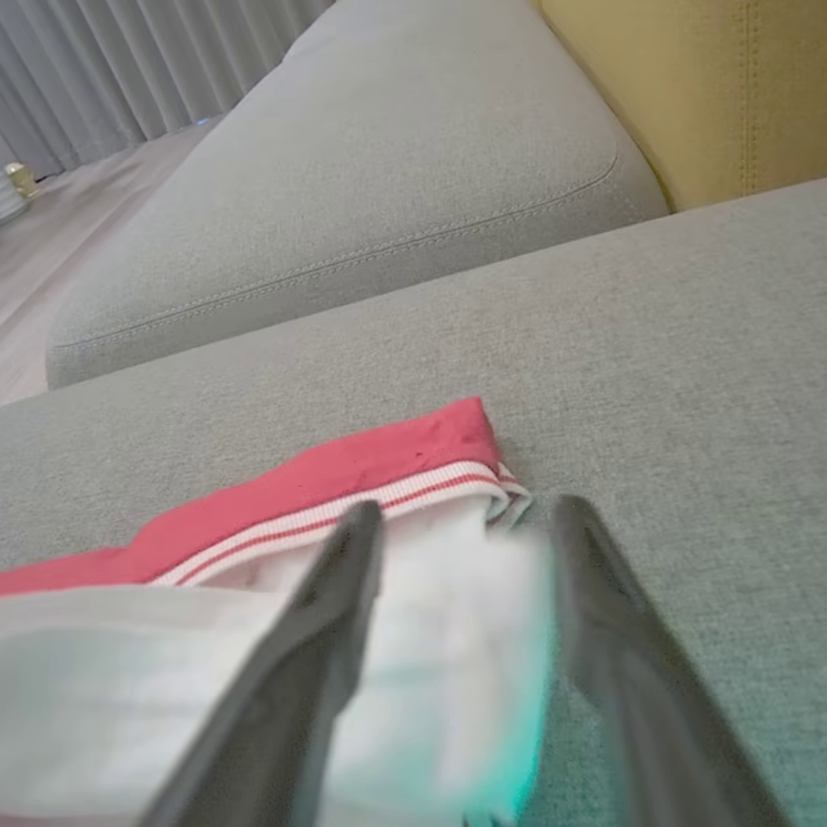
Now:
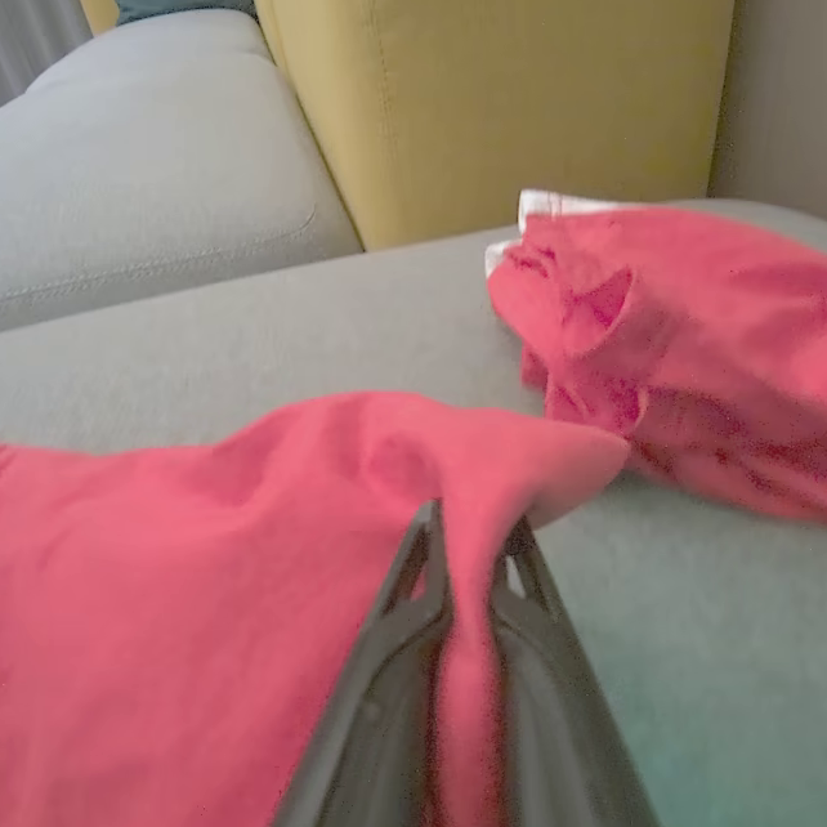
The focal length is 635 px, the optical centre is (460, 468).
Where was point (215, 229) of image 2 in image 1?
[507, 185]
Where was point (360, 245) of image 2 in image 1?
[665, 193]
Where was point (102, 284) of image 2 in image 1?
[387, 255]
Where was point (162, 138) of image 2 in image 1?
[433, 87]
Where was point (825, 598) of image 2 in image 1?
out of view
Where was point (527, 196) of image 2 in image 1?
out of view
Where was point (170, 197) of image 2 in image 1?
[454, 152]
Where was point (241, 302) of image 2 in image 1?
[597, 280]
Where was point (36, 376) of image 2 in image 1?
[365, 384]
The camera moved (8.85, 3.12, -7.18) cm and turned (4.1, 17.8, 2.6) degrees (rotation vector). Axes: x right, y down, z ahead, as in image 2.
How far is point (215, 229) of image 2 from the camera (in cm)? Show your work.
In image 1: (507, 185)
Lens distortion: small
Corrected for the turn = (507, 185) rotated by (-4.1, -17.8, -2.6) degrees = (296, 234)
Shift in x = 296 - 215 = 81 px
Pixels from centre = 296 - 460 = -164 px
Depth = (focal length · move right - pixels from centre · move ahead) / shift = (635 · 8.85 - (-164) · (-7.18)) / 81 = (5619.75 - 1177.52) / 81 = 4442.23 / 81 = 54.8 cm
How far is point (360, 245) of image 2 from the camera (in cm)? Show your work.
In image 1: (665, 193)
Lens distortion: small
Corrected for the turn = (665, 193) rotated by (-4.1, -17.8, -2.6) degrees = (448, 253)
Shift in x = 448 - 360 = 88 px
Pixels from centre = 448 - 460 = -12 px
Depth = (focal length · move right - pixels from centre · move ahead) / shift = (635 · 8.85 - (-12) · (-7.18)) / 88 = (5619.75 - 86.16) / 88 = 5533.59 / 88 = 62.9 cm
